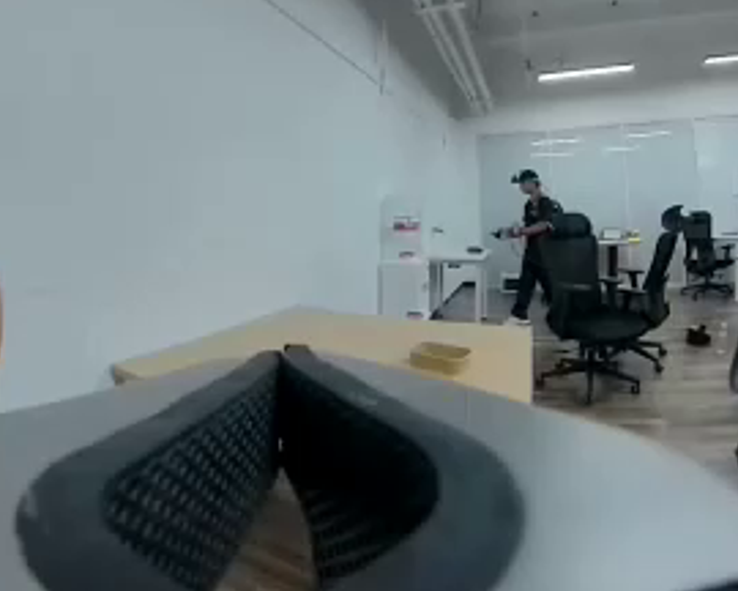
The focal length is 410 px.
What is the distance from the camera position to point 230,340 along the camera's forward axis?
1330 mm

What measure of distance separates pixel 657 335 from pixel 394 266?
9.217ft

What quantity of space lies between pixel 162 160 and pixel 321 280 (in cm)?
113.6

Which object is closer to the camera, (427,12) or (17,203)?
(17,203)

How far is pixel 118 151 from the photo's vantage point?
2.918 feet

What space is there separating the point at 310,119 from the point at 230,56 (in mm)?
619

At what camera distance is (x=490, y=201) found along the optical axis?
5.649 meters

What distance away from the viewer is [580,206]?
526.1 cm

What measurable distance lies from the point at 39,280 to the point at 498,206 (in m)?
5.597

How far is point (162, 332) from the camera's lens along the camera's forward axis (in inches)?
45.66

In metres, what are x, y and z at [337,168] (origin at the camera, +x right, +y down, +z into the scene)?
(-0.157, -0.661, 2.114)

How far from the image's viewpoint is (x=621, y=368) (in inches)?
115.68

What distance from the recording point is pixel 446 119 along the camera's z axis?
188.15 inches

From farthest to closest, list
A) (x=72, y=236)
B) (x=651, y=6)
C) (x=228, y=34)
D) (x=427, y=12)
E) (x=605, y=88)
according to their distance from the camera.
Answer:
(x=605, y=88), (x=651, y=6), (x=427, y=12), (x=228, y=34), (x=72, y=236)

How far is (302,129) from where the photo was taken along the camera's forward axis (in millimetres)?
1736

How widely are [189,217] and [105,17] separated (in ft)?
2.119

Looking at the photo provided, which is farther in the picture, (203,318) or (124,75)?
(203,318)

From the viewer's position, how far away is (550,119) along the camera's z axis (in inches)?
201.52

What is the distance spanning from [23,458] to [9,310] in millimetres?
933

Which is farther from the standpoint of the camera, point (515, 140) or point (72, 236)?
point (515, 140)

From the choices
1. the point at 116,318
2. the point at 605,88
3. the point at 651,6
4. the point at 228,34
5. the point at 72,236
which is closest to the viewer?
the point at 72,236

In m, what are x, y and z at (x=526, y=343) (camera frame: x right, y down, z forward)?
(0.507, 0.169, 1.395)

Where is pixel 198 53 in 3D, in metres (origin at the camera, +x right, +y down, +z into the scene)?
(-0.537, -0.744, 1.067)
